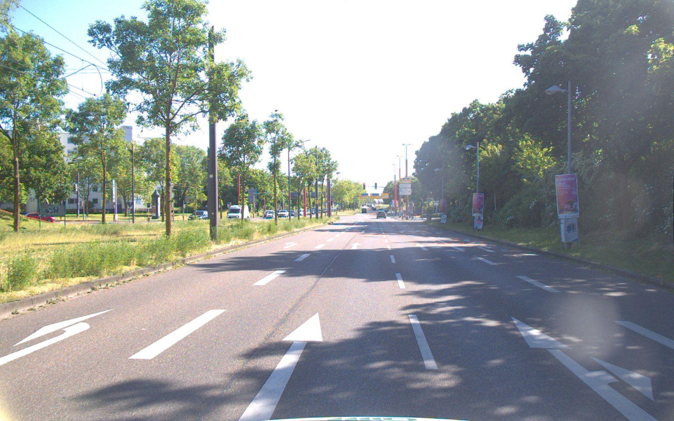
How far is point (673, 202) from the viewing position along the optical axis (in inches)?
785

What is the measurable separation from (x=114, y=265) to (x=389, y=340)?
754cm

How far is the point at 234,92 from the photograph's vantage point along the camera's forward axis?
17406mm

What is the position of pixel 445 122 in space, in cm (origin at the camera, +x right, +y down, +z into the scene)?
(1049, -816, 5739)

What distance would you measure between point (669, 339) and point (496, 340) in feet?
7.07

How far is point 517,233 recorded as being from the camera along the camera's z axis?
31.8m

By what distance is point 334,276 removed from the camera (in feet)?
42.7

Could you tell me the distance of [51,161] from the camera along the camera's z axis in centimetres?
5310

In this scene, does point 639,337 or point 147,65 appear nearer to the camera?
point 639,337

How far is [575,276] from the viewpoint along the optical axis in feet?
44.1

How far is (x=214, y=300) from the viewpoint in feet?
31.2

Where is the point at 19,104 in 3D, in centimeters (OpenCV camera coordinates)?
(-1643, -497, 2881)

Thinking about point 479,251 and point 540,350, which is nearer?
point 540,350

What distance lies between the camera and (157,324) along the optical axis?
24.5 ft

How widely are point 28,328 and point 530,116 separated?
22.6 metres

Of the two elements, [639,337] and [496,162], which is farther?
[496,162]

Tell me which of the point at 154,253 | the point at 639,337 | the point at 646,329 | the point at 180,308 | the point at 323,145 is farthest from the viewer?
the point at 323,145

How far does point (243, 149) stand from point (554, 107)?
15.0 metres

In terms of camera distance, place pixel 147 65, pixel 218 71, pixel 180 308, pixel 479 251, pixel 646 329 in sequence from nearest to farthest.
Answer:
pixel 646 329 < pixel 180 308 < pixel 147 65 < pixel 218 71 < pixel 479 251

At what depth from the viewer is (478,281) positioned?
41.2 ft

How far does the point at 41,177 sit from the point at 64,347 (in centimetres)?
5081

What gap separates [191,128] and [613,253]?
46.6ft

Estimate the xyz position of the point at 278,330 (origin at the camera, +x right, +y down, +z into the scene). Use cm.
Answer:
(-80, 149, 714)
